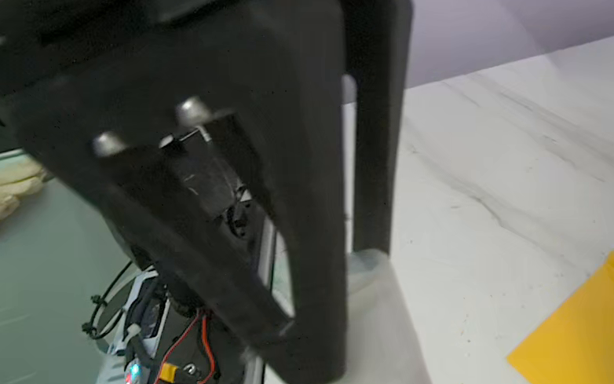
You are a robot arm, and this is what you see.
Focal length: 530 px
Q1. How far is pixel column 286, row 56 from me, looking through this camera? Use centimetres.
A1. 8.5cm

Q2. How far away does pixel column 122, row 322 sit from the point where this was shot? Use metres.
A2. 0.497m

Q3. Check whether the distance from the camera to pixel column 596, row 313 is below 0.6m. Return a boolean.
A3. true

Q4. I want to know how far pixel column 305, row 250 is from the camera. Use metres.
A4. 0.105m

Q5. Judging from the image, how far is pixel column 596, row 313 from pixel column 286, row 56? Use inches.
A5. 13.7in

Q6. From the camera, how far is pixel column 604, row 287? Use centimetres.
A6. 35.7cm

